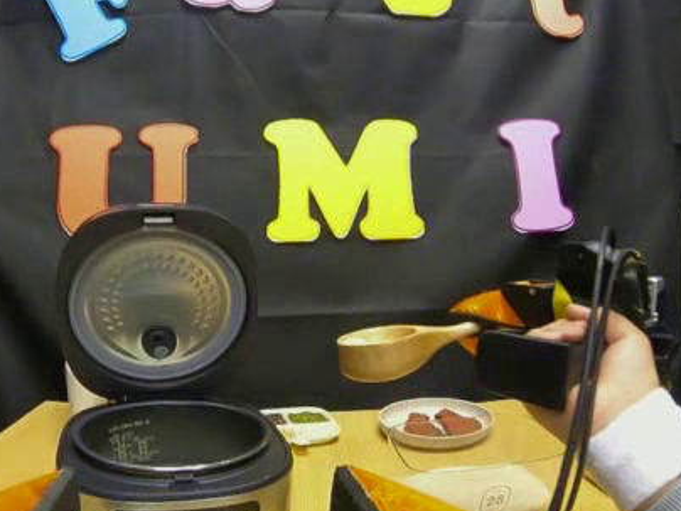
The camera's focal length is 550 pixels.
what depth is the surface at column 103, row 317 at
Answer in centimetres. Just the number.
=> 53.1
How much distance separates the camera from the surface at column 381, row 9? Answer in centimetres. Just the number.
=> 115.1
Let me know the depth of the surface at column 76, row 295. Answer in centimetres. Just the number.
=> 51.0
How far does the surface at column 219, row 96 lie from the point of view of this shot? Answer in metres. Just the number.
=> 1.080
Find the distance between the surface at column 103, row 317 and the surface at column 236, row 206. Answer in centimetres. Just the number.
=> 58.3
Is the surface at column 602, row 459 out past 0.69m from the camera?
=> No
